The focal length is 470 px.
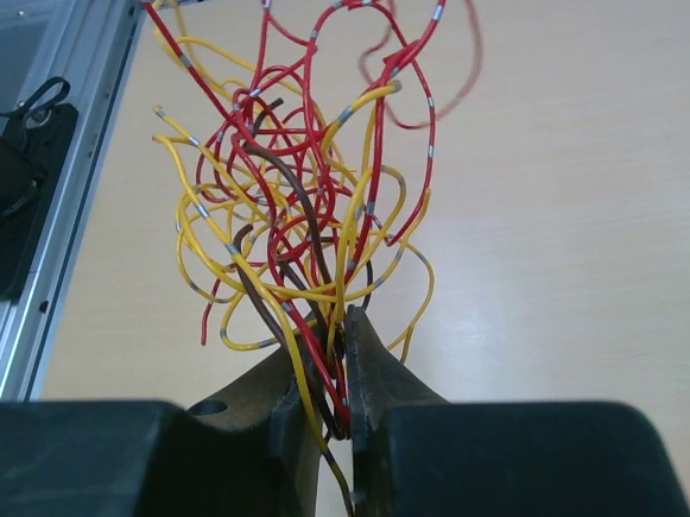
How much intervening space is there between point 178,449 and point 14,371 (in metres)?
0.376

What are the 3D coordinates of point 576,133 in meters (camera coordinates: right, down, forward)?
(0.166, -0.089, 0.330)

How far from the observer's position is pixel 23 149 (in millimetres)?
424

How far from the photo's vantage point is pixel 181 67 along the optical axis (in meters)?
0.453

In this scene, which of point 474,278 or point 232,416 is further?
point 474,278

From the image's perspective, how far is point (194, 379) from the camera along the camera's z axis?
30.5 centimetres

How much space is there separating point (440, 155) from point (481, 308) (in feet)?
0.402

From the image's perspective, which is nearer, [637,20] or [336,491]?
[336,491]

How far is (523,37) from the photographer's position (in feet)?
1.255

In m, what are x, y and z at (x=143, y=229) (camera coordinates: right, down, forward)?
(-0.159, -0.022, 0.371)

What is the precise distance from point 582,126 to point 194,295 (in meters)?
0.303

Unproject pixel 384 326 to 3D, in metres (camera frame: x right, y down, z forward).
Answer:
(0.025, 0.043, 0.296)

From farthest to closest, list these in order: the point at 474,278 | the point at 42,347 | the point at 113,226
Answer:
the point at 113,226, the point at 42,347, the point at 474,278

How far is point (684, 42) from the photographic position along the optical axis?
34.8 centimetres

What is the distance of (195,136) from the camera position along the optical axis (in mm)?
408

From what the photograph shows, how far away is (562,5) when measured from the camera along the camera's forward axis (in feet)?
1.281

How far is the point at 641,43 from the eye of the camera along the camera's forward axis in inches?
13.99

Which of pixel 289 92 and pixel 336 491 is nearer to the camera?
pixel 336 491

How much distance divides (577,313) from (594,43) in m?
0.231

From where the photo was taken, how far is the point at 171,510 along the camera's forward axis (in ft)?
0.124

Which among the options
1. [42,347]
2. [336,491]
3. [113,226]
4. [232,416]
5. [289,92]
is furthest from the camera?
[289,92]

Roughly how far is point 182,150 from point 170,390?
20.6 centimetres

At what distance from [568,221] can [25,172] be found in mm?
423
